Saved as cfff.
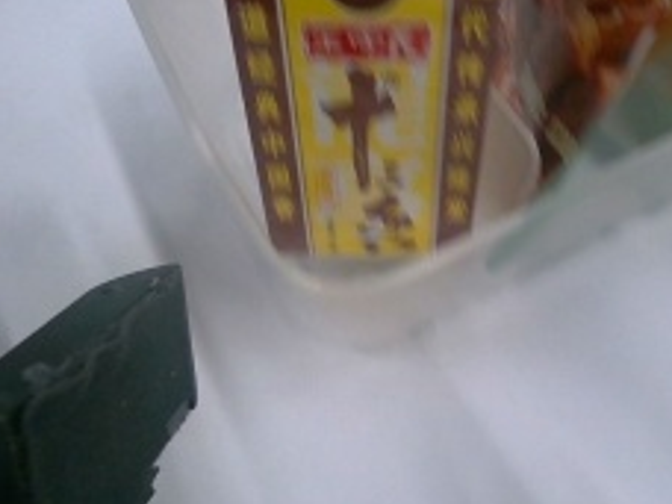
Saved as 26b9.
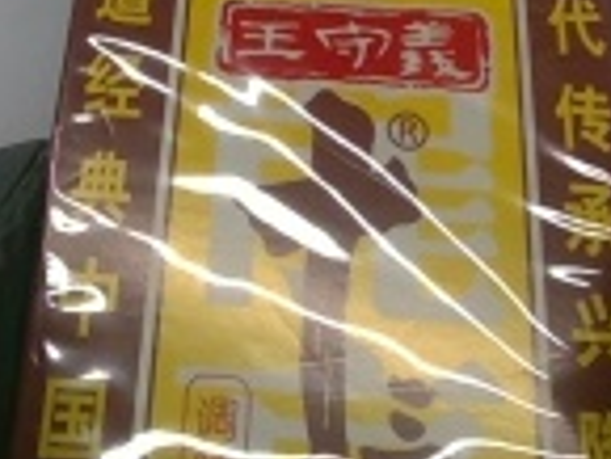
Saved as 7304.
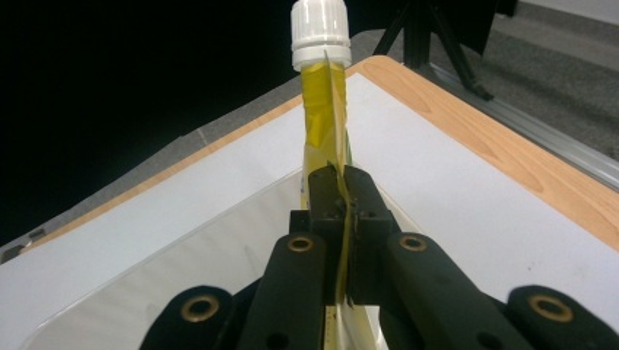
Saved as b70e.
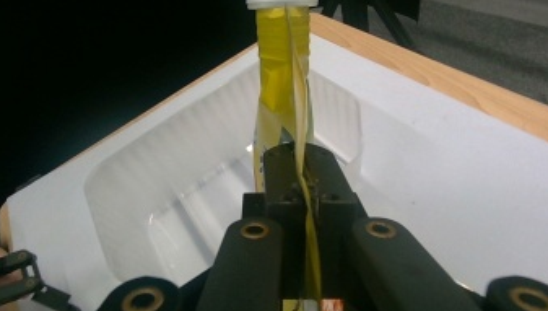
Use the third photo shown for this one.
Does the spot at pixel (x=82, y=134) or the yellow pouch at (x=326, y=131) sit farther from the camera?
spot at pixel (x=82, y=134)
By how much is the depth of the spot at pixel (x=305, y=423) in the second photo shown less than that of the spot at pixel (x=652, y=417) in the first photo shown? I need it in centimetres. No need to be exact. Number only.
10
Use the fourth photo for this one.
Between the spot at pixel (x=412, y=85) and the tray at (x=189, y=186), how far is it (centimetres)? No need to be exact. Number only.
29
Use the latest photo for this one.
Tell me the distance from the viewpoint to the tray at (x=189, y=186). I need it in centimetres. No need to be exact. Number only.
40
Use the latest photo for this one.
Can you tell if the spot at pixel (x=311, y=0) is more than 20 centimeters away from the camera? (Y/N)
N
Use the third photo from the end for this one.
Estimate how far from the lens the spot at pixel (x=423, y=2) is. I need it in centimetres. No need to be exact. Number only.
9
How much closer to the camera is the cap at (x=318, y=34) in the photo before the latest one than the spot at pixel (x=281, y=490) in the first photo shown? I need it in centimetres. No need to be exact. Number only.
9
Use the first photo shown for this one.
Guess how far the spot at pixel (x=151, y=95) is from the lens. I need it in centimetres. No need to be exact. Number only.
28
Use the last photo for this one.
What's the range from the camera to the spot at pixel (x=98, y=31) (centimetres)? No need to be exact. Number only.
107
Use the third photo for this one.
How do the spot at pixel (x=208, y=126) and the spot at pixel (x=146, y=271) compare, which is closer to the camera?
spot at pixel (x=146, y=271)
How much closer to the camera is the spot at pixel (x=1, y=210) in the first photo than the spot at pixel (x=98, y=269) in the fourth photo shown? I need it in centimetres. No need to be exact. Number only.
11
